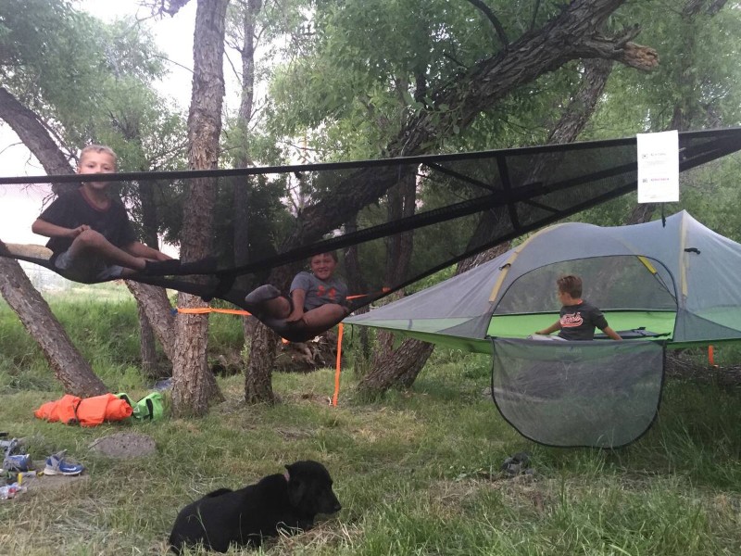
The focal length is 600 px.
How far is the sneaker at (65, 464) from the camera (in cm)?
314.6
